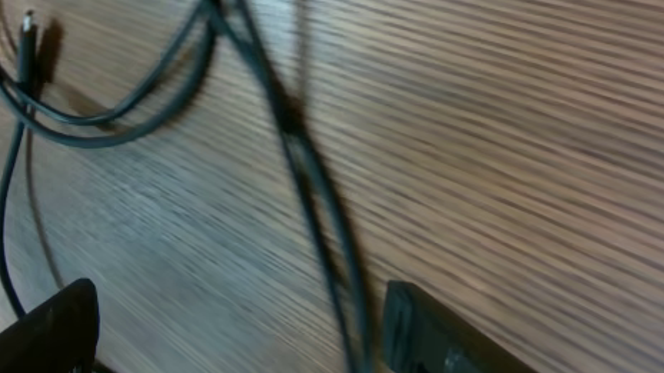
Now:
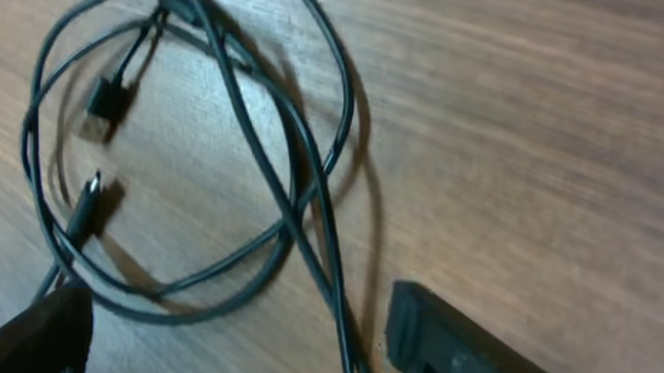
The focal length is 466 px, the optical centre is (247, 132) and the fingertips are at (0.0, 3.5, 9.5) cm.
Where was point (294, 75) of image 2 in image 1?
out of view
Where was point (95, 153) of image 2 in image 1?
out of view
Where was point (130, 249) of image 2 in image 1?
[79, 84]
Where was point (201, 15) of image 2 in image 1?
out of view
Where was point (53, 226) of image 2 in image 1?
[5, 80]
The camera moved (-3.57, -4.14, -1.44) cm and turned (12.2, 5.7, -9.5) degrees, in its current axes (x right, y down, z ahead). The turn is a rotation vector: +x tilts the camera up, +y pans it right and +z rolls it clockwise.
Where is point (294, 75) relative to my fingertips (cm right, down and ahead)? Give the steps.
In image 1: out of view, so can't triangulate
Estimated depth ≈ 16.8 cm
Right of the camera = (x - centre x) × depth / focal length = (294 - 247) × 16.8 / 466 = 1.7 cm
Down from the camera = (y - centre y) × depth / focal length = (75 - 132) × 16.8 / 466 = -2.1 cm
Offset = (right, down, depth) - fingertips = (1.7, -2.1, 16.8) - (0.0, 3.5, 9.5) = (1.7, -5.6, 7.3) cm
Is that point where the fingertips would close? no
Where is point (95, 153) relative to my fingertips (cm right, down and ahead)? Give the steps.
In image 1: out of view, so can't triangulate
Estimated depth ≈ 20.9 cm
Right of the camera = (x - centre x) × depth / focal length = (95 - 247) × 20.9 / 466 = -6.8 cm
Down from the camera = (y - centre y) × depth / focal length = (153 - 132) × 20.9 / 466 = 0.9 cm
Offset = (right, down, depth) - fingertips = (-6.8, 0.9, 20.9) - (0.0, 3.5, 9.5) = (-6.8, -2.6, 11.4) cm
Is that point where the fingertips would close? no
